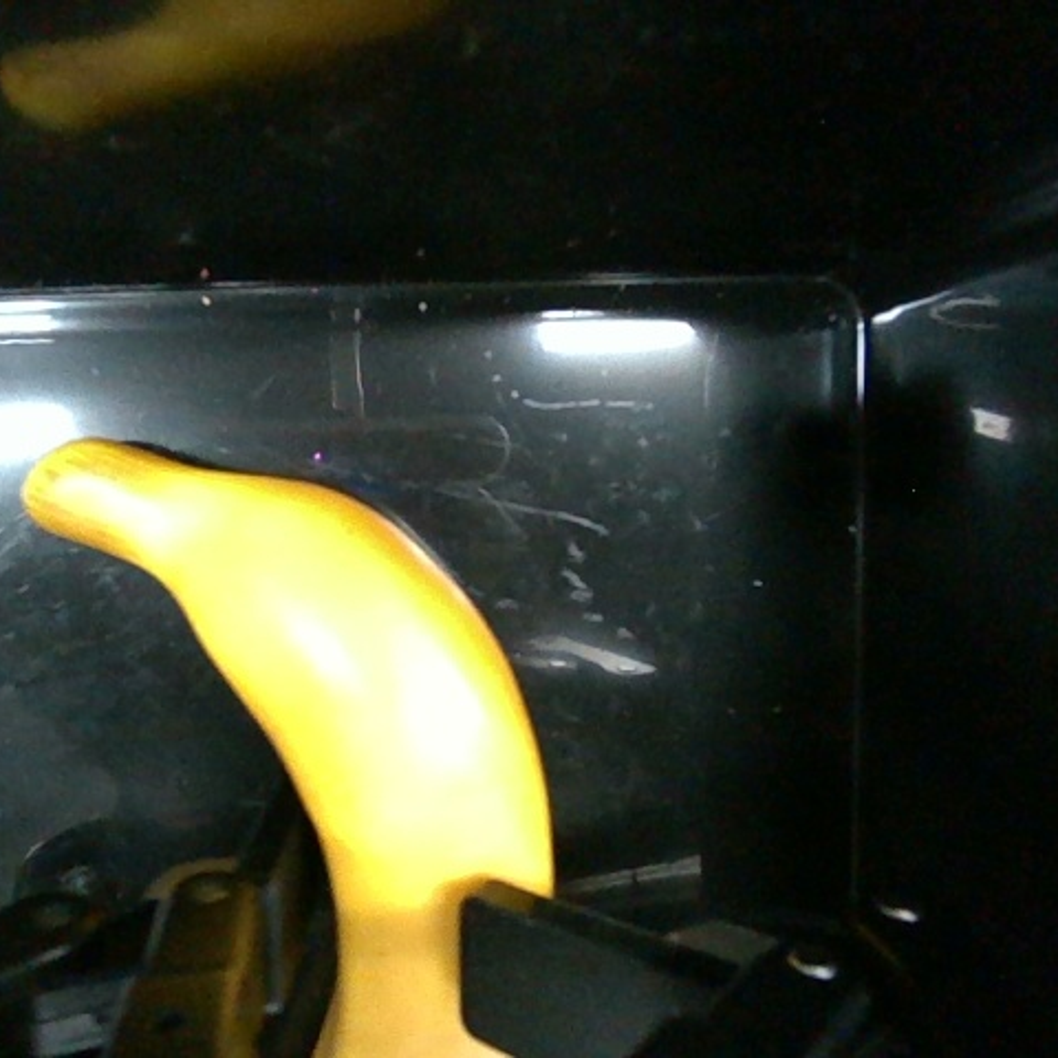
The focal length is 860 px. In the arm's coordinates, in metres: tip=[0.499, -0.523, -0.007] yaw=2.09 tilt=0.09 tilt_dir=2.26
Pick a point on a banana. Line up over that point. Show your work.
Banana: pixel (364, 728)
Spot straight below the gripper: (396, 861)
Error right in the picture ≈ -0.004 m
Error up in the picture ≈ 0.041 m
Picture right, in the arm's axes = (cos(yaw), sin(yaw)) = (cos(2.09), sin(2.09)) = (-0.496, 0.868)
Picture up, in the arm's axes = (-sin(yaw), cos(yaw)) = (-0.868, -0.496)
Move = error right * picture right + error up * picture up = -0.004 * (-0.496, 0.868) + 0.041 * (-0.868, -0.496) = (-0.034, -0.024) m
Goal = tip + move = (0.499, -0.523) + (-0.034, -0.024) = (0.465, -0.547) m
Length of the move = sqrt((-0.034)^2 + (-0.024)^2) = 0.042 m
Already lined up (within 0.02 m)? 0.042 >= 0.02, so no
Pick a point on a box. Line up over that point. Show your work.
Box: pixel (730, 552)
Spot straight below the gripper: (396, 861)
Error right in the picture ≈ 0.065 m
Error up in the picture ≈ 0.059 m
Picture right, in the arm's axes = (cos(yaw), sin(yaw)) = (cos(2.09), sin(2.09)) = (-0.496, 0.868)
Picture up, in the arm's axes = (-sin(yaw), cos(yaw)) = (-0.868, -0.496)
Move = error right * picture right + error up * picture up = 0.065 * (-0.496, 0.868) + 0.059 * (-0.868, -0.496) = (-0.083, 0.027) m
Goal = tip + move = (0.499, -0.523) + (-0.083, 0.027) = (0.416, -0.496) m
Length of the move = sqrt((-0.083)^2 + 0.027^2) = 0.087 m
Already lined up (within 0.02 m)? 0.087 >= 0.02, so no
